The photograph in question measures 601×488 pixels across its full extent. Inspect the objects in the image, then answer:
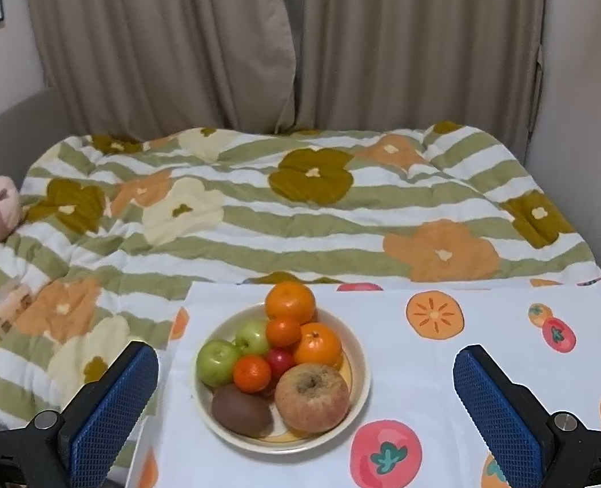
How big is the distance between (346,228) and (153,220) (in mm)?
542

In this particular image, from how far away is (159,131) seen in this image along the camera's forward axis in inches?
56.94

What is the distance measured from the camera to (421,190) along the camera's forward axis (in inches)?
36.24

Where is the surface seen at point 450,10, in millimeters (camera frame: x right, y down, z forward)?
(559, -877, 1020)

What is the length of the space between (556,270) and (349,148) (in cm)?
80.4

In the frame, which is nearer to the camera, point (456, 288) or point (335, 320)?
point (335, 320)

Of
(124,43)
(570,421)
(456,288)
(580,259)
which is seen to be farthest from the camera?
(124,43)

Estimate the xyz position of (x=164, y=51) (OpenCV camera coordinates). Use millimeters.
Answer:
(-523, -740, 1138)

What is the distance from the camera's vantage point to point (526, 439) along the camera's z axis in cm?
6.3

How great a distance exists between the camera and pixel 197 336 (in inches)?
17.33

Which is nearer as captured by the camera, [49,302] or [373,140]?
[49,302]

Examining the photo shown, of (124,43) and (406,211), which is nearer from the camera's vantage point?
(406,211)

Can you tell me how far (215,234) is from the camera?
0.888 m

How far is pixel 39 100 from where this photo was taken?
1103 millimetres

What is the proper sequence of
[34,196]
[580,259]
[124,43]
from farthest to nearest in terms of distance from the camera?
[124,43]
[34,196]
[580,259]

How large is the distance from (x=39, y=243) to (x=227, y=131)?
777mm

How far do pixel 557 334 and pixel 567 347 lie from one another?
26 mm

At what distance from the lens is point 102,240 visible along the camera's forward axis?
2.905 feet

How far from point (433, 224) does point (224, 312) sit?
0.606 m

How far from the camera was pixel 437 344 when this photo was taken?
0.408 metres

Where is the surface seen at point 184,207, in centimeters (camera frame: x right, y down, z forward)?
(-33.3, -10.5, 97.9)

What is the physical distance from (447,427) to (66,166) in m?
1.327

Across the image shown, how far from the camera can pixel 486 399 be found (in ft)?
0.281
